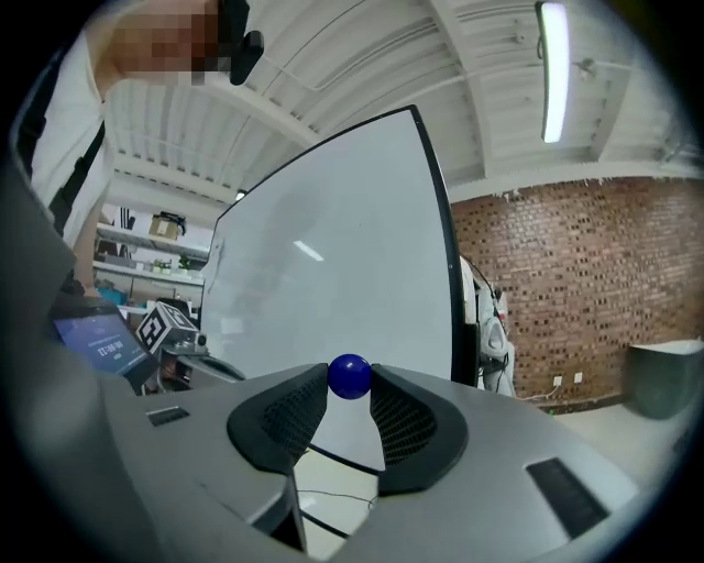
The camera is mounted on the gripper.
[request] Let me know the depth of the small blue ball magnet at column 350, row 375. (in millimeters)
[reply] 102 millimeters
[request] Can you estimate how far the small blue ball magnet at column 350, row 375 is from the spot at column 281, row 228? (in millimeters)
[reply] 504 millimeters
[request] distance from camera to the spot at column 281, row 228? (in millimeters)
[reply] 491 millimeters
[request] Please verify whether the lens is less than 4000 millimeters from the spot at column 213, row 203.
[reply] yes
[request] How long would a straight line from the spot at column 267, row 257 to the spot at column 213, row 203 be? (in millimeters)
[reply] 3139 millimeters
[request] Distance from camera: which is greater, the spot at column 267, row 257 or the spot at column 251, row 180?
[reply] the spot at column 251, row 180
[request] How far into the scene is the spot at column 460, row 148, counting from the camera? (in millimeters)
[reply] 1397 millimeters
